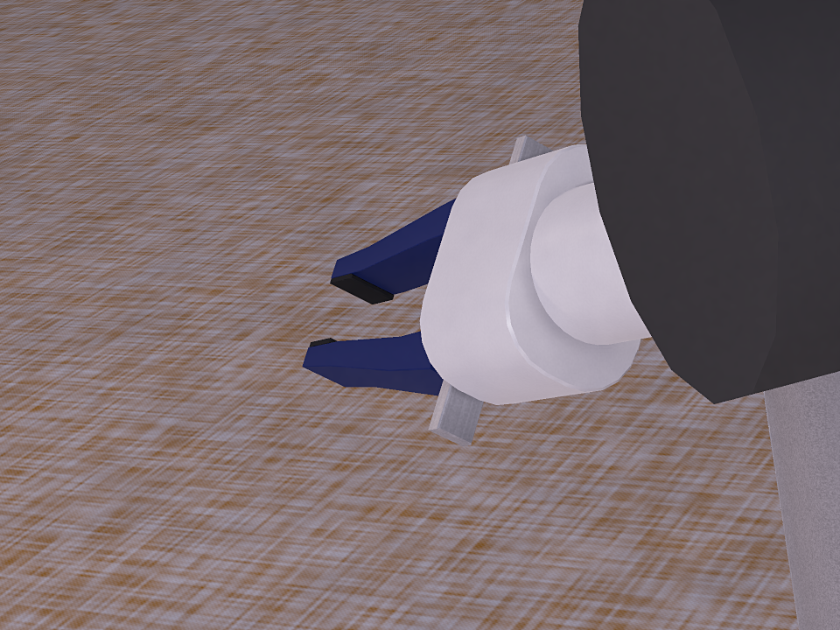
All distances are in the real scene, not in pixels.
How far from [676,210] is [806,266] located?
3.5 centimetres

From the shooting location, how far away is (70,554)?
1.38m

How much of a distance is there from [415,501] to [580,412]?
152mm

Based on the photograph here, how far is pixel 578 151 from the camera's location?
68.3cm

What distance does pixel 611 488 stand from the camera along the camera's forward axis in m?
1.36

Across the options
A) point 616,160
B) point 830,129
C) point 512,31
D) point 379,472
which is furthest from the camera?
point 512,31

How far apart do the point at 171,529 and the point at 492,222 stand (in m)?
0.74

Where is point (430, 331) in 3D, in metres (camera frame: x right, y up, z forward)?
(0.003, -0.005, 0.697)

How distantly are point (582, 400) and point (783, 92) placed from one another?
3.892ft

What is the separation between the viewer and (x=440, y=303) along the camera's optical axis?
0.69m

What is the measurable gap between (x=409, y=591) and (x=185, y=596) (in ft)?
0.44

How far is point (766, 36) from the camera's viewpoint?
1.024 ft

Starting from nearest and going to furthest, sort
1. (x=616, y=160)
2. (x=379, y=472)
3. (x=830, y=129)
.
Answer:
(x=830, y=129), (x=616, y=160), (x=379, y=472)

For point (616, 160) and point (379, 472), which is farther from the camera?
point (379, 472)

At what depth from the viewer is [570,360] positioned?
672mm

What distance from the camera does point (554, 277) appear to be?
655mm

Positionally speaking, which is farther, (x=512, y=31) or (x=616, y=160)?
(x=512, y=31)

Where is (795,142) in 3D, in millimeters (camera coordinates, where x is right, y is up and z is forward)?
(52, 24, 309)

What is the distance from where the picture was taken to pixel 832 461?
1.139ft

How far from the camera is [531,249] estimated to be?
0.67 metres

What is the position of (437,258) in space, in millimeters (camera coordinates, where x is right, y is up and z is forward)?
(6, 18, 707)

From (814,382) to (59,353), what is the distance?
1.42m

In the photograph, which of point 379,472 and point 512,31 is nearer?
point 379,472
